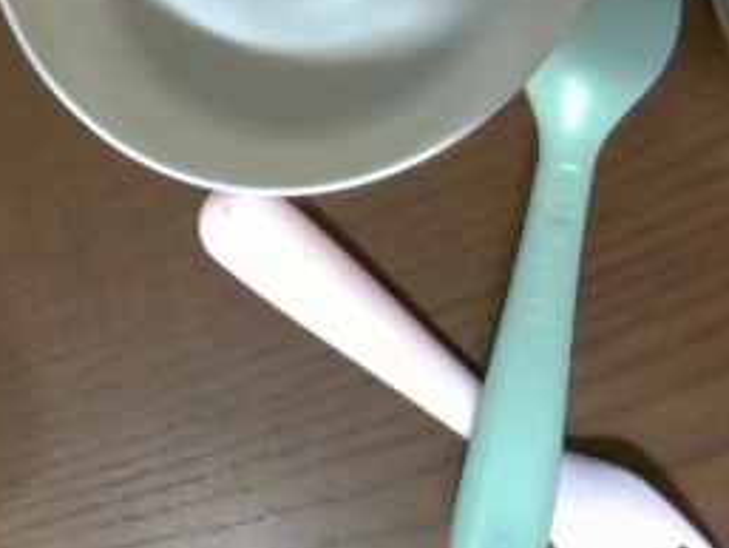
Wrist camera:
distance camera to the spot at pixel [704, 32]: 0.223 m
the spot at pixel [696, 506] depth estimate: 0.233 m
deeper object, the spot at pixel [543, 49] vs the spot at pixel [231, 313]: the spot at pixel [231, 313]
